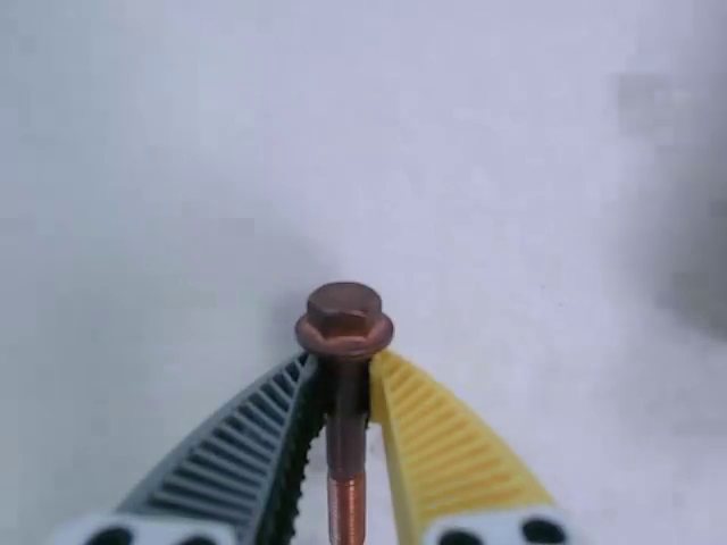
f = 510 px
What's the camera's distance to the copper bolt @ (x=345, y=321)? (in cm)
11.6 centimeters from the camera.
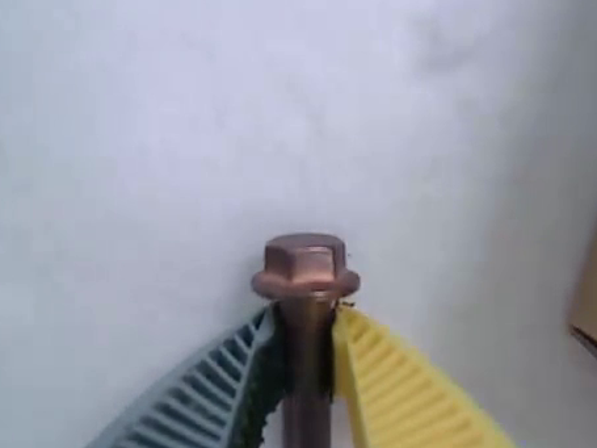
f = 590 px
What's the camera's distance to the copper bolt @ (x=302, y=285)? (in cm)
12.0 centimeters from the camera.
